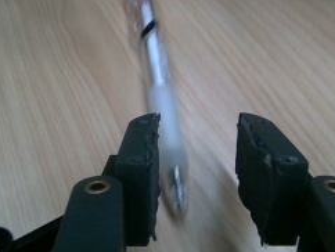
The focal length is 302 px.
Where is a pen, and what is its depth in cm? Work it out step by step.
Position in the image: (158, 86)
Edges: (145, 95), (172, 90)
Apparent size = sqrt((172 - 145)^2 + (95 - 90)^2) = 27 px
Real size: about 1.3 cm
Distance = focal length * real size / apparent size = 302 * 1.3 / 27 = 14.5 cm
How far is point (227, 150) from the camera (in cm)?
12.3
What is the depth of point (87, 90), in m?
0.139
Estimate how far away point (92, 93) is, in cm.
13.9
